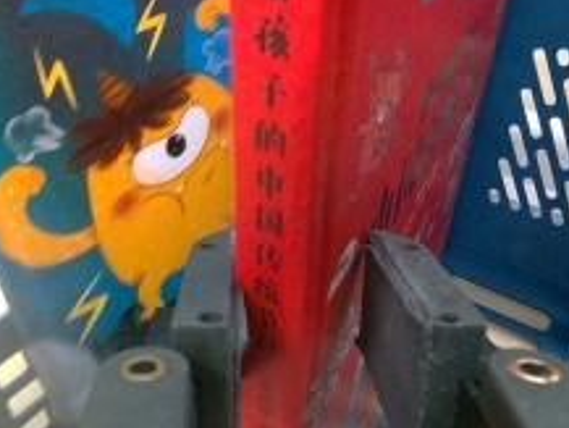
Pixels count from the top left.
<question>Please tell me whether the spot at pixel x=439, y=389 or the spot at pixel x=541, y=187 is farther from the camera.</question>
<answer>The spot at pixel x=541, y=187.</answer>
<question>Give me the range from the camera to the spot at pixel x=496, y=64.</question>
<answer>0.277 m.</answer>
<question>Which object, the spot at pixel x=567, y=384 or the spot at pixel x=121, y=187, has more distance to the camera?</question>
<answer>The spot at pixel x=121, y=187.</answer>
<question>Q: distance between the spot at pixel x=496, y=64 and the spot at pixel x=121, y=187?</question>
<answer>0.187 m.</answer>
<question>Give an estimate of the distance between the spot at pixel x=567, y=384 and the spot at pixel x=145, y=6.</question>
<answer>0.159 m.</answer>
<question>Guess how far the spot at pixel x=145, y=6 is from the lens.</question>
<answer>0.178 m.</answer>
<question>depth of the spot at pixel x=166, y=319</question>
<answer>0.220 m.</answer>
